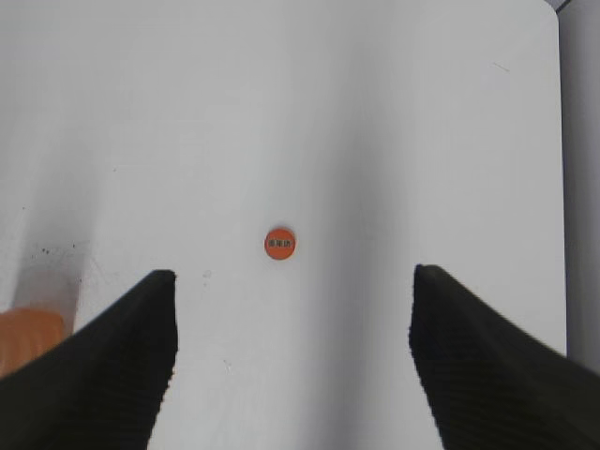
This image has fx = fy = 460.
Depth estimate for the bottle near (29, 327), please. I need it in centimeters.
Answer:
Roughly 37.3 cm from the viewpoint.
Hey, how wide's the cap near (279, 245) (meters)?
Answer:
Best guess: 0.029 m.
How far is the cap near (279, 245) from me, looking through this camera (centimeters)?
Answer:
Approximately 43.3 cm.
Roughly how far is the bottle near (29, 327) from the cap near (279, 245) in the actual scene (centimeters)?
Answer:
Roughly 21.6 cm.
